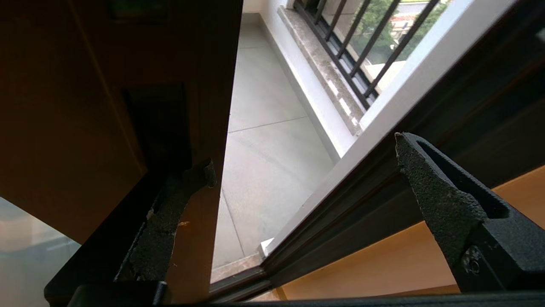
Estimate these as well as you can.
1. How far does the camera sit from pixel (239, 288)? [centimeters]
About 107.0 centimeters from the camera.
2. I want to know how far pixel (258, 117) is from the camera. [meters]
1.493 meters, roughly.
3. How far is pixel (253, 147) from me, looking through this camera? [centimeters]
140.2 centimeters or so.
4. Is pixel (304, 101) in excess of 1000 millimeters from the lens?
yes
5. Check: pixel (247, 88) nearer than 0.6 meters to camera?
no
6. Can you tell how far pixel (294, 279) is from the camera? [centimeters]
Approximately 88.3 centimeters.
